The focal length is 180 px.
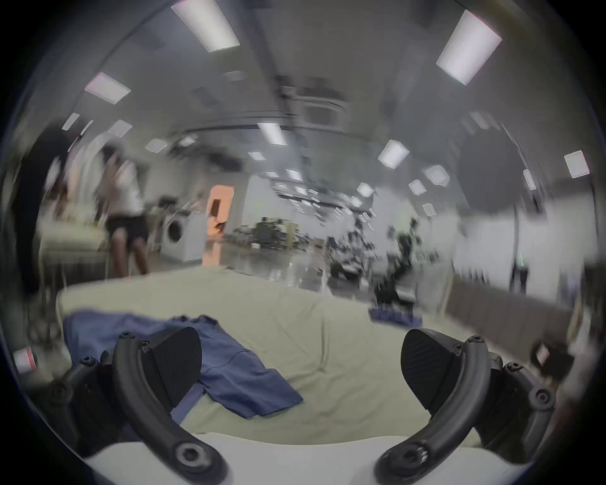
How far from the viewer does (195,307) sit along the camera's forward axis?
1.813ft

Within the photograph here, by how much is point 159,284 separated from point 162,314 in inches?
8.56

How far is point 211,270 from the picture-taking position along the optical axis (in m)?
1.02

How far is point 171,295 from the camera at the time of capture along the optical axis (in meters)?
0.54

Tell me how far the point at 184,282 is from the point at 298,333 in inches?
22.11

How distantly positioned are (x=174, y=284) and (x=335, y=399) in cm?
74.0

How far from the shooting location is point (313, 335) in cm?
69.9

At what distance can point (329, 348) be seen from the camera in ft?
2.06

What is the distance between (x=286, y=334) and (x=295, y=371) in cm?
20.9

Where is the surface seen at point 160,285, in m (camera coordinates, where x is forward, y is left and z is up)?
(0.558, 0.572, -0.170)

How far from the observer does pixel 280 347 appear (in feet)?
1.75

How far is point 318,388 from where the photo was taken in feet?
1.25

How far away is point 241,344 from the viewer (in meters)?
0.47

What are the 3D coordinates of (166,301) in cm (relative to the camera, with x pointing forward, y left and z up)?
(48.6, 47.5, -20.4)

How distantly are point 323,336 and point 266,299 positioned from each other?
0.37 m

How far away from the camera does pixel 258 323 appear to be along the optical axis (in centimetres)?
65.0

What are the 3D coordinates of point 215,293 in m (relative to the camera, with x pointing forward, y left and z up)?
(0.739, 0.402, -0.232)
